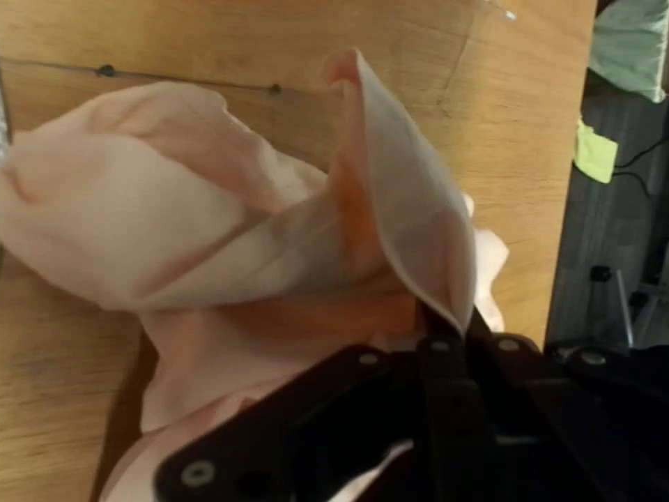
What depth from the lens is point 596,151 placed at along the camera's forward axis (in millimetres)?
1783

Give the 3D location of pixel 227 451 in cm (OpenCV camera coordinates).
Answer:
(-1.9, 3.5, 9.0)

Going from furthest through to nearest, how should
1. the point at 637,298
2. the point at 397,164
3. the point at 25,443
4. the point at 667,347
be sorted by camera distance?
the point at 637,298 → the point at 667,347 → the point at 25,443 → the point at 397,164

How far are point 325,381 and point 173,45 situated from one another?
15.6cm

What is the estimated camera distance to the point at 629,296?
2.181 metres

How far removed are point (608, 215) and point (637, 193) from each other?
0.664 feet

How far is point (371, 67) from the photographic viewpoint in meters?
0.252

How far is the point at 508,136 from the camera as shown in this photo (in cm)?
31.1

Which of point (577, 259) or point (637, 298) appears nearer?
point (577, 259)

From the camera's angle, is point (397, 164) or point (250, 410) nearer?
point (250, 410)

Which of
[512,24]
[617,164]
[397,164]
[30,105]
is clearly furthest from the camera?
[617,164]

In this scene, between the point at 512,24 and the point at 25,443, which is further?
the point at 512,24

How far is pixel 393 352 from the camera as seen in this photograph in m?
0.131

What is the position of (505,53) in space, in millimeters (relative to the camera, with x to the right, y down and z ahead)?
(100, -115, 295)

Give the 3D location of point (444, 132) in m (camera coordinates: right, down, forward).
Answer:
(0.062, -0.066, 0.285)

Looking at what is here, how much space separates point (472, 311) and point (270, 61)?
14.6 centimetres

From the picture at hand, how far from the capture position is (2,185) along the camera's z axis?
0.570ft

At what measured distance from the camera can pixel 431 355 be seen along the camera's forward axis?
0.399 ft

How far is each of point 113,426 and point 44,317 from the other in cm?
5.7

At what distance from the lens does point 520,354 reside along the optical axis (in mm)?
122

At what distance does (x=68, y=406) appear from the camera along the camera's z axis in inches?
8.34

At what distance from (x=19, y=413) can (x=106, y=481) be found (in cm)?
4.9

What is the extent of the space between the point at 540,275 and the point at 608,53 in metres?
1.480
